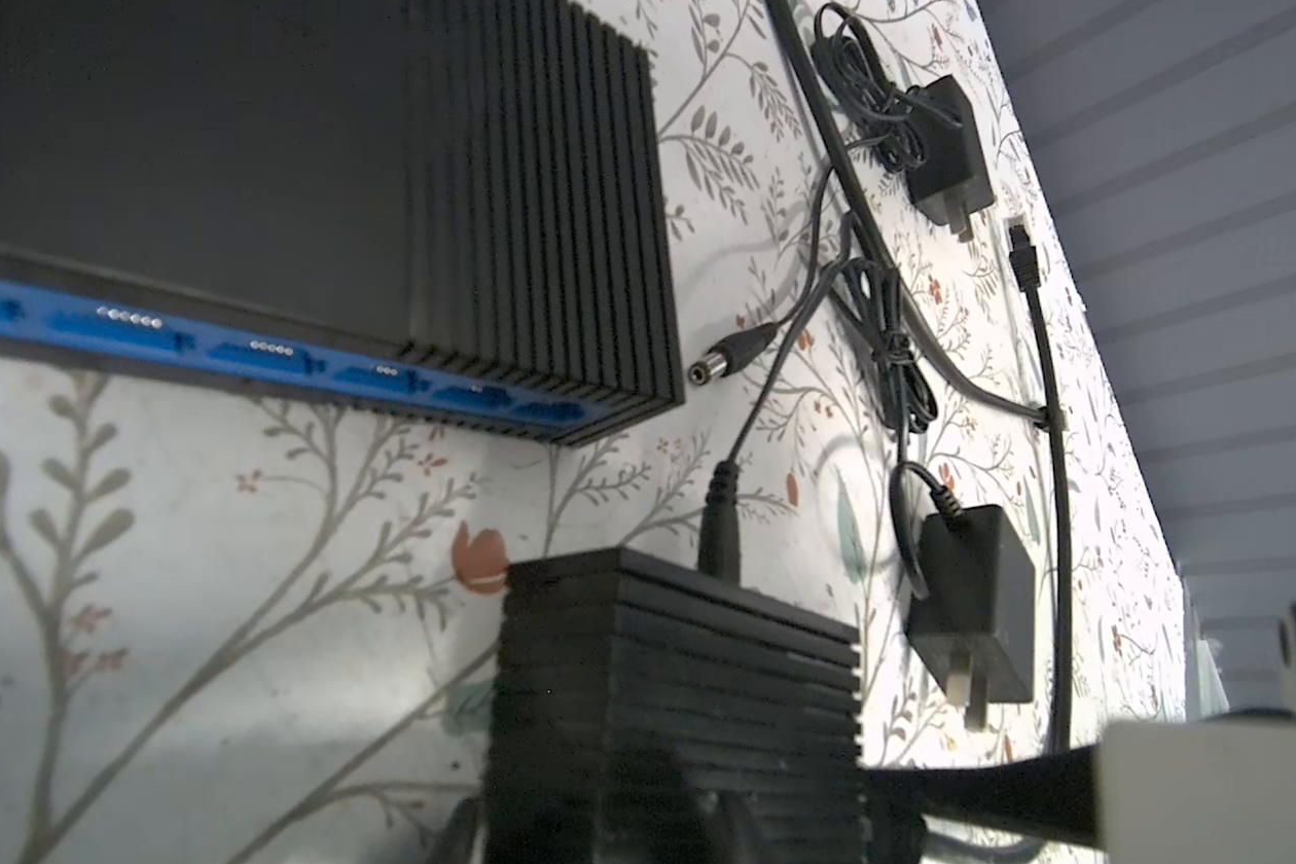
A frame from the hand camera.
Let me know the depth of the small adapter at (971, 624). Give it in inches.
Roughly 8.1 inches from the viewpoint.
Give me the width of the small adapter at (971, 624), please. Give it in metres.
Best guess: 0.041 metres.
